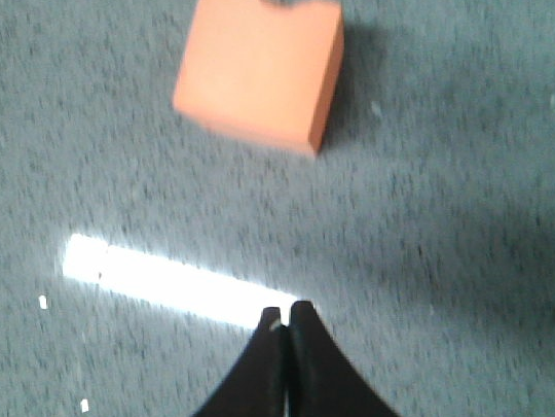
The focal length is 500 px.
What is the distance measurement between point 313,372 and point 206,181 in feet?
0.63

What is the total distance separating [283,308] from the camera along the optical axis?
256 mm

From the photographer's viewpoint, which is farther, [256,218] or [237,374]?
[256,218]

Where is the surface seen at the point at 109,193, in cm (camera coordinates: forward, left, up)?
(27.3, 9.0, 0.8)

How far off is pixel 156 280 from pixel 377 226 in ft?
0.39

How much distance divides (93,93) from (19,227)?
3.25 inches

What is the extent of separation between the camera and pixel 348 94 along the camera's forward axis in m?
0.26

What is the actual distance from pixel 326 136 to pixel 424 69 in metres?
0.06

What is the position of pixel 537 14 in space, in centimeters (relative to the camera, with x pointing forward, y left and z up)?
(24.5, -12.7, 9.5)

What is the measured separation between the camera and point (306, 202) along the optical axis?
0.26m

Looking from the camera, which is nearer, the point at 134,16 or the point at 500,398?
the point at 500,398

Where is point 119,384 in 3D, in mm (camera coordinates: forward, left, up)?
(267, 82, -91)

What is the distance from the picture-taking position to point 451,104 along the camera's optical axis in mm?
249

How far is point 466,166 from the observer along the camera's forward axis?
24.7 cm

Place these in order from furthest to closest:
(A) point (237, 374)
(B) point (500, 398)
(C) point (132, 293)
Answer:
(C) point (132, 293) > (B) point (500, 398) > (A) point (237, 374)

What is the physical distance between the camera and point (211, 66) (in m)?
0.21

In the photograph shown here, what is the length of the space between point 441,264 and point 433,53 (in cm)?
10.6

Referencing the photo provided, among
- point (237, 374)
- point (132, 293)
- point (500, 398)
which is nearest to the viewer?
point (237, 374)

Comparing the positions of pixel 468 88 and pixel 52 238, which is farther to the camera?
pixel 52 238

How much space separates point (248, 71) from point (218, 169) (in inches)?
2.80

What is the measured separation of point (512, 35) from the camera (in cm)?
24.6

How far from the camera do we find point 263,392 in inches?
3.06

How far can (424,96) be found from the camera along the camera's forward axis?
251mm
